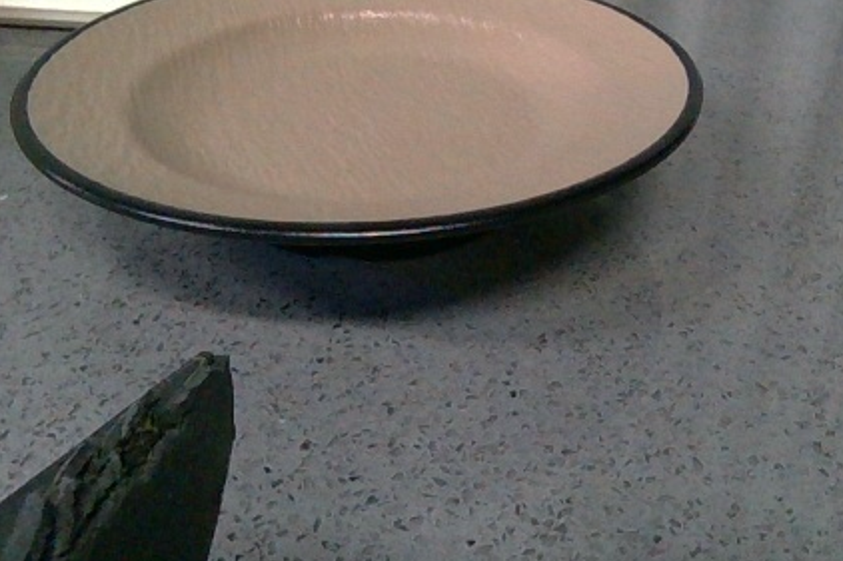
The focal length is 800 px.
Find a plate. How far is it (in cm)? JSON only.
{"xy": [338, 108], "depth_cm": 30.2}
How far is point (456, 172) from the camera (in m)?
0.256
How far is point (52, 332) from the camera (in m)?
0.221
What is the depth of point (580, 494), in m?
0.177
